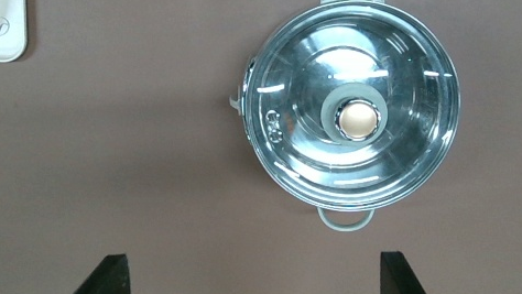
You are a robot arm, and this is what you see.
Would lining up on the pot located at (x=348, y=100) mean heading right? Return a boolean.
true
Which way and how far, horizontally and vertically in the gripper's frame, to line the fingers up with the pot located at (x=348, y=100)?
7.9 cm to the right; 3.3 cm up
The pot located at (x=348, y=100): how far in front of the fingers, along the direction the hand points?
27.1 cm
